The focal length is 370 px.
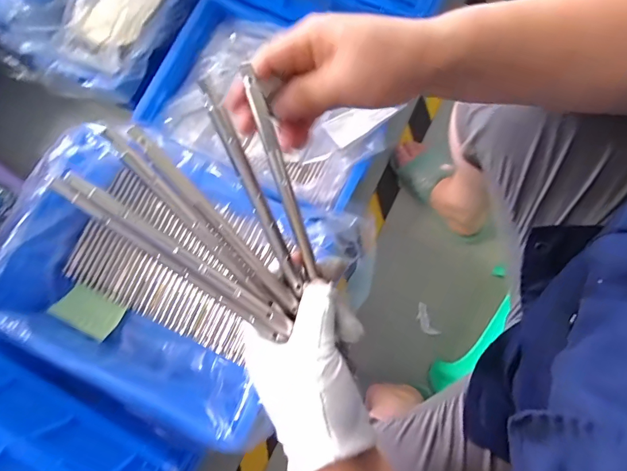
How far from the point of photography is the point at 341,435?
0.205 meters

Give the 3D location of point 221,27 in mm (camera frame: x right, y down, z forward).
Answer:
(-177, -400, 715)

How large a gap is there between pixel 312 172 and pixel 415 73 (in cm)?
40.2

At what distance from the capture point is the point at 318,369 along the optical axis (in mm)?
205

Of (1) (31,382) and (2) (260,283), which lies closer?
(2) (260,283)

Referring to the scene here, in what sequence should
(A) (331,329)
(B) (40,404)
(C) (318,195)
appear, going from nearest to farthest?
1. (A) (331,329)
2. (B) (40,404)
3. (C) (318,195)

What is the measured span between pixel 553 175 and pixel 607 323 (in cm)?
17.8

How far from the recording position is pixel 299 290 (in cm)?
23.9

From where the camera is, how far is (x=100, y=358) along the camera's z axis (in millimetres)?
506

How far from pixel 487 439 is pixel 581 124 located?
10.98 inches

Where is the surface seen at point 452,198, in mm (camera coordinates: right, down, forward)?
(237, -63, 631)

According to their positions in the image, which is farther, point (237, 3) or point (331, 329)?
point (237, 3)

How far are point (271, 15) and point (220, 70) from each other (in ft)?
0.443

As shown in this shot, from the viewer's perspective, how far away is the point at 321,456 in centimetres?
19.9

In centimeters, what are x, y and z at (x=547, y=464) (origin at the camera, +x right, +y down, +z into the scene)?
(12.6, 12.3, 20.0)

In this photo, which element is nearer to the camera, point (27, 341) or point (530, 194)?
point (530, 194)

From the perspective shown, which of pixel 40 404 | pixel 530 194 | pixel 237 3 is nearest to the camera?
pixel 530 194

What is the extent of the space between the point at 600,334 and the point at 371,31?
8.69 inches

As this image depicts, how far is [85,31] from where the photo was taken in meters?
0.702

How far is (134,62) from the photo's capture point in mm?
659

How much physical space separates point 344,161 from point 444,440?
434mm

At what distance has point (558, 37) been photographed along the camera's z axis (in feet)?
0.795

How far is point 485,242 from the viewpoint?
0.687 m
